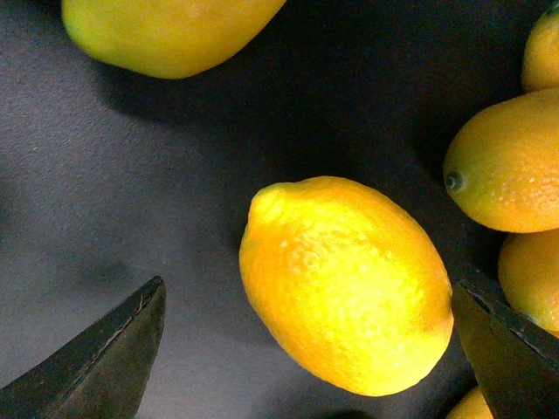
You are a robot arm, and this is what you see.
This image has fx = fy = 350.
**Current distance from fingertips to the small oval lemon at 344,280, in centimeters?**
1.2 cm

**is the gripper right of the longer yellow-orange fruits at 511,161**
No

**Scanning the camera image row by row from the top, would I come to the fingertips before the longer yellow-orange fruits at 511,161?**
No

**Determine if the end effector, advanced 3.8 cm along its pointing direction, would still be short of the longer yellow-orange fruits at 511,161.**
Yes

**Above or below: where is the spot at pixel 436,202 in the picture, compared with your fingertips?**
Above

